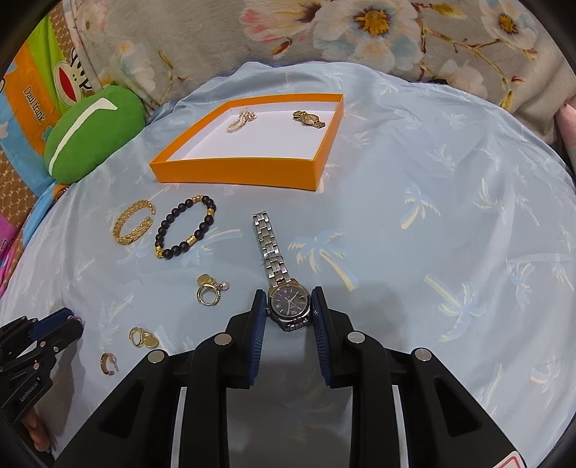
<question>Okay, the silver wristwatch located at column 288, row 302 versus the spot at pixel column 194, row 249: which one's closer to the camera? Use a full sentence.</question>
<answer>Of the silver wristwatch located at column 288, row 302 and the spot at pixel column 194, row 249, nearest the camera position is the silver wristwatch located at column 288, row 302.</answer>
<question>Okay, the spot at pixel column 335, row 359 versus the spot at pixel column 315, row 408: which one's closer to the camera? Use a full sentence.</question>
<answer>Of the spot at pixel column 335, row 359 and the spot at pixel column 315, row 408, nearest the camera position is the spot at pixel column 335, row 359.</answer>
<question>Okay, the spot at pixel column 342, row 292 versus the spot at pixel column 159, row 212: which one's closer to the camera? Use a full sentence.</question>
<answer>Of the spot at pixel column 342, row 292 and the spot at pixel column 159, row 212, nearest the camera position is the spot at pixel column 342, row 292.</answer>
